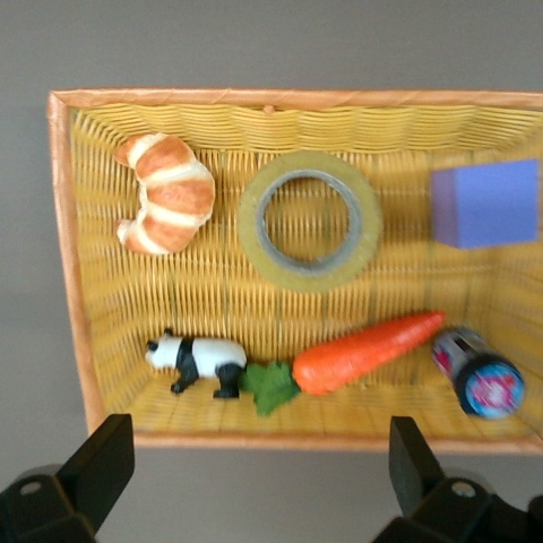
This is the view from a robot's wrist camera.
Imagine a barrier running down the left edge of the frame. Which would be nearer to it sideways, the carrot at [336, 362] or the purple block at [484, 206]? The carrot.
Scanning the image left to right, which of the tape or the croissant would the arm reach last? The tape.
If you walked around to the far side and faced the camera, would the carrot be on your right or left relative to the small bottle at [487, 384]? Right.
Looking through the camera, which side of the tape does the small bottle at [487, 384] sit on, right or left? Right.
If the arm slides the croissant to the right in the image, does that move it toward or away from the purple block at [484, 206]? Toward.
